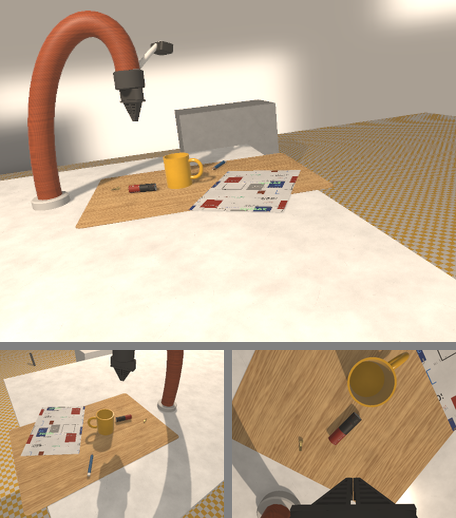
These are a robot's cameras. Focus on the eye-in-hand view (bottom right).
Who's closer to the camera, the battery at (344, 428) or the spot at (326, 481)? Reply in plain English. Between the battery at (344, 428) and the spot at (326, 481), the lens is nearest to the battery at (344, 428).
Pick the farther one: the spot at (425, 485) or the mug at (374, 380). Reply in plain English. Out of the spot at (425, 485) and the mug at (374, 380), the one further from the camera is the spot at (425, 485).
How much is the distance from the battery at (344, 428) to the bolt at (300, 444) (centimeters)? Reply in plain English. The distance of the battery at (344, 428) from the bolt at (300, 444) is about 9.5 cm.
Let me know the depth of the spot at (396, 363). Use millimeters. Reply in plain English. The spot at (396, 363) lies at roughly 249 mm from the camera.
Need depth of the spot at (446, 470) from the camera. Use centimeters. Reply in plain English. The spot at (446, 470) lies at roughly 38.8 cm from the camera.
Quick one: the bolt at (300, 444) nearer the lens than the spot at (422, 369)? No
